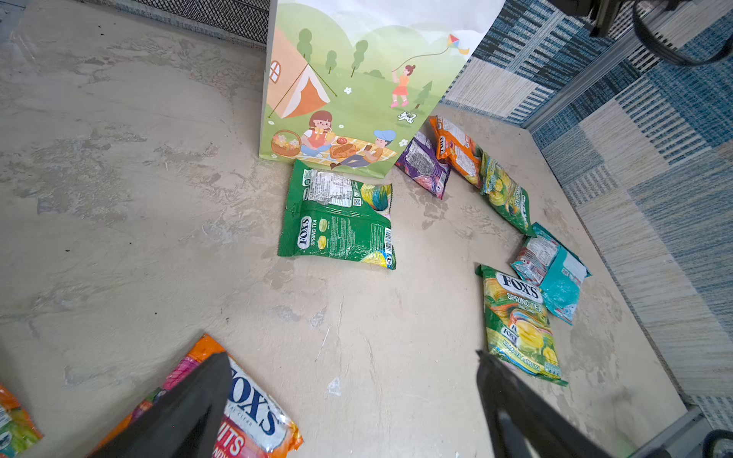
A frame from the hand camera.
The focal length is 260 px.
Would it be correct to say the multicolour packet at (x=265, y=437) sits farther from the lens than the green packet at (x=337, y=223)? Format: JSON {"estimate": "no"}
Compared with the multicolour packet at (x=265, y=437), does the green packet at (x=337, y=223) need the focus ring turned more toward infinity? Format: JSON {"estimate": "yes"}
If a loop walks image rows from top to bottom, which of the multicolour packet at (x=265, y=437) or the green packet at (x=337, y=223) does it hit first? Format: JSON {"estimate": "the green packet"}
